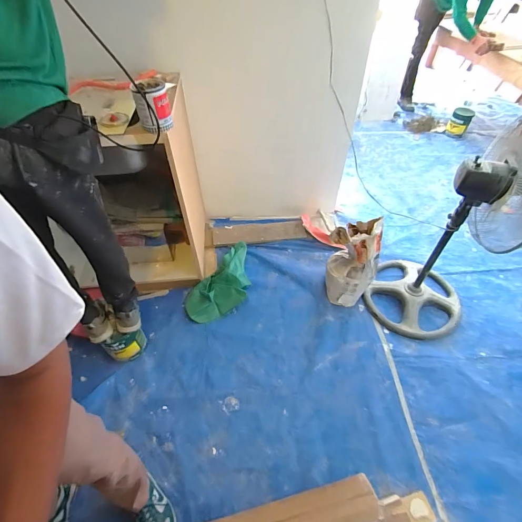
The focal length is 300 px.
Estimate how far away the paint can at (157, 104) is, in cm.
96.9
